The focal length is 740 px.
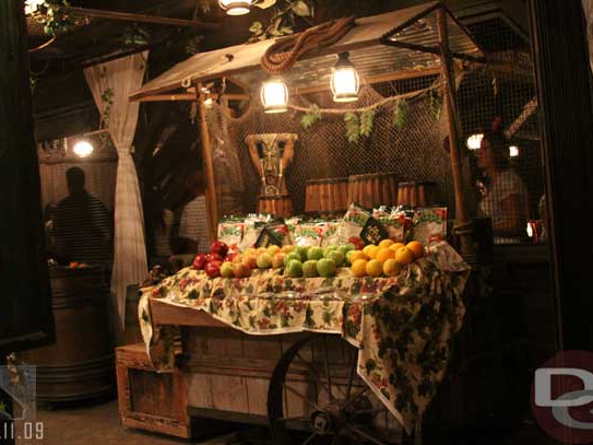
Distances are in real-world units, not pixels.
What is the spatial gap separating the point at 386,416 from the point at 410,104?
286 cm

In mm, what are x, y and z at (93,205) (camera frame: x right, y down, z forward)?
(-2998, -258, 10876)

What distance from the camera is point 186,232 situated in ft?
31.6

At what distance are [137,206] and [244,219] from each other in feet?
6.52

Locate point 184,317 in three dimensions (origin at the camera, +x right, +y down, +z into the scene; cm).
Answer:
(-96, 81, 627)

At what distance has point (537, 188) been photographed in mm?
6510

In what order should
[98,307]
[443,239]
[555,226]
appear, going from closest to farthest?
[555,226] → [443,239] → [98,307]

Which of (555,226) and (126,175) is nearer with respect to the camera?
(555,226)

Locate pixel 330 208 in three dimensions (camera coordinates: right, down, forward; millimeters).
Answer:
(325, -136, 7060)

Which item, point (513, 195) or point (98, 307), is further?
point (98, 307)

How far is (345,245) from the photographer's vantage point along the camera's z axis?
608cm

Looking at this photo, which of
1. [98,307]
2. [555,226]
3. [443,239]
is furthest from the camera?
[98,307]

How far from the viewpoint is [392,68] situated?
22.6 feet

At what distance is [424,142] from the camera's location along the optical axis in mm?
6612

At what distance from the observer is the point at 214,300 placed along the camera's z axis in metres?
6.03

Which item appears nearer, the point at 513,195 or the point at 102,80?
the point at 513,195

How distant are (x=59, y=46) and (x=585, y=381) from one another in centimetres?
800

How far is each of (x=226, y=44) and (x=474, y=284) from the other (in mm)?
4680

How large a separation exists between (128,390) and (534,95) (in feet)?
15.2

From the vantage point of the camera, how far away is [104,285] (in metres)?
8.51

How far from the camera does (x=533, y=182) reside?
6514 millimetres

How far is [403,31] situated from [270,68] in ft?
3.91

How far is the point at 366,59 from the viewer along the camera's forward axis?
6.83m
